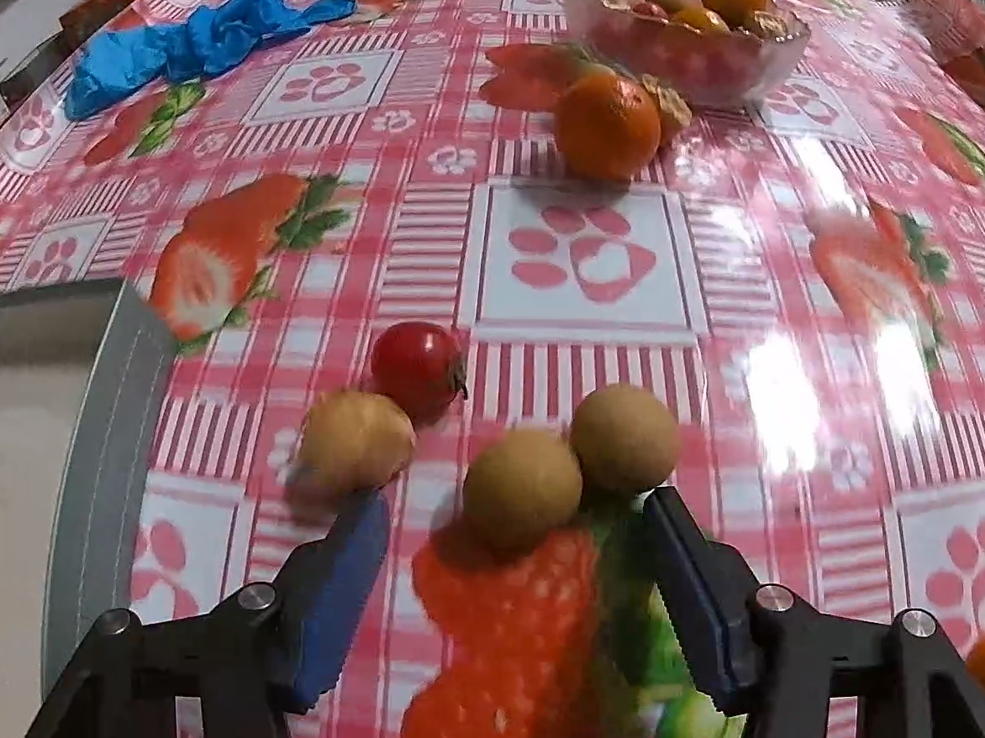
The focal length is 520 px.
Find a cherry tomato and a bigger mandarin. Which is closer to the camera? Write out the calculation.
Cherry tomato: at (417, 369), depth ≈ 12.8 cm
Bigger mandarin: at (606, 126), depth ≈ 16.1 cm
Comparison: 12.8 < 16.1
Closer: cherry tomato
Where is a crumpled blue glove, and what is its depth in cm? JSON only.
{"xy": [197, 39], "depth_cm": 25.4}
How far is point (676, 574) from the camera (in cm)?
8.6
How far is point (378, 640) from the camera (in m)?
0.11
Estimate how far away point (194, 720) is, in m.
0.09
